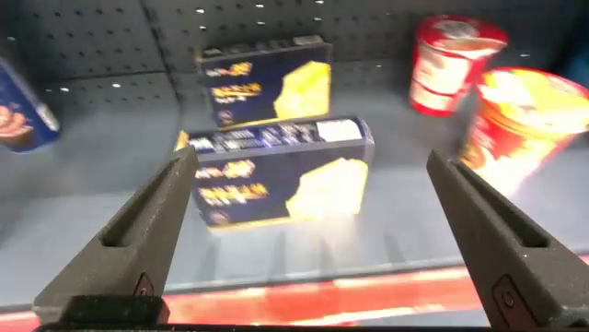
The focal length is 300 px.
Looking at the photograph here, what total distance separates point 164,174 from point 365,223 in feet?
0.868

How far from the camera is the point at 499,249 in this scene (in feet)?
0.260

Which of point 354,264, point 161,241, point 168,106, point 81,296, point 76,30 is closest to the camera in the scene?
point 81,296

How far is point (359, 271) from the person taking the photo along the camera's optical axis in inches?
11.47

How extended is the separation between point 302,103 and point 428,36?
193mm

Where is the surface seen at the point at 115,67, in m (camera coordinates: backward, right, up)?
(-0.420, -0.253, 0.140)

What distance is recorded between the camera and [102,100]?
0.450m

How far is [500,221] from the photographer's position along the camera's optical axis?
3.30 inches

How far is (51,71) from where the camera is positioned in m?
0.412

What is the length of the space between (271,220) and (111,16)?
0.325 metres

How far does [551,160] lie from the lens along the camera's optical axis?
382mm

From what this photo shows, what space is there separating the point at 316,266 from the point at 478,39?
359 millimetres

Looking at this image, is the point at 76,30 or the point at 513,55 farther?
the point at 513,55

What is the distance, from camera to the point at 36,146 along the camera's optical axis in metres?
0.403

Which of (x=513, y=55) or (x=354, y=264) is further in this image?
(x=513, y=55)

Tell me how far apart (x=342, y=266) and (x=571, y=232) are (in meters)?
0.243

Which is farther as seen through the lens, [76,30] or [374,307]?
[76,30]

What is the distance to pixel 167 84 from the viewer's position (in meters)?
0.448

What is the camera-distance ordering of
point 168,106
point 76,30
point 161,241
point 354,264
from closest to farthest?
1. point 161,241
2. point 354,264
3. point 76,30
4. point 168,106

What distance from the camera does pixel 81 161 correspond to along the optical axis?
39.6cm

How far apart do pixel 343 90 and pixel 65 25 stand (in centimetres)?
39.6

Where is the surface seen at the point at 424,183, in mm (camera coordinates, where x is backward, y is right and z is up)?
(-363, 157, -20)

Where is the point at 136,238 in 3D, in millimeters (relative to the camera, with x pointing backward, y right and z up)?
(-76, -40, -18)
